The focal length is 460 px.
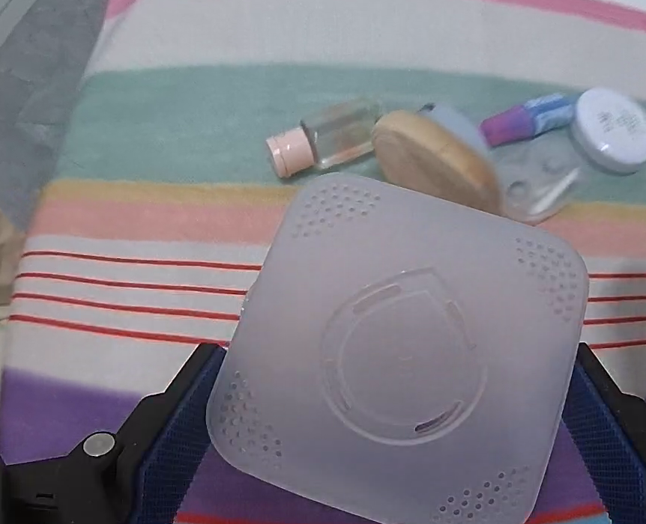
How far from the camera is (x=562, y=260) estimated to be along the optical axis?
0.102m

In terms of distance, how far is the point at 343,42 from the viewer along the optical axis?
10.31 inches

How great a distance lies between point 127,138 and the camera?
0.794ft

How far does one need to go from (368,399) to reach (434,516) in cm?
3.2

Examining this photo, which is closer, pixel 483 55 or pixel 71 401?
pixel 71 401

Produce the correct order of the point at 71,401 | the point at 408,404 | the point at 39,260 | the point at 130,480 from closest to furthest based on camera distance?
the point at 130,480 → the point at 408,404 → the point at 71,401 → the point at 39,260

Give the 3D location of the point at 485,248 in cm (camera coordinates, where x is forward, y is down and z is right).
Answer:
(10.4, -0.3, 3.8)

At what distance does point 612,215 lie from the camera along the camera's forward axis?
21.4 centimetres

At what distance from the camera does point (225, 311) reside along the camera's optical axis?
8.10 inches

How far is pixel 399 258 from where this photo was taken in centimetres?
10.5

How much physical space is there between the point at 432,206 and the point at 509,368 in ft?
0.141

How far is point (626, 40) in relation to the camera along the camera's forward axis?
0.863 ft

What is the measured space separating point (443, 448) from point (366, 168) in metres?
0.162

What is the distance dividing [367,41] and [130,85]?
0.152m

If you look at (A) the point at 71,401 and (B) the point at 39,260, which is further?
(B) the point at 39,260

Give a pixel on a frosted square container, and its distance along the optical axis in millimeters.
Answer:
(400, 364), 98 millimeters

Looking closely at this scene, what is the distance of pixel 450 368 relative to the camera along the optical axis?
3.80 inches

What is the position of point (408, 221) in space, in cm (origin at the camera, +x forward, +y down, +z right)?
(10.8, -1.0, 2.0)
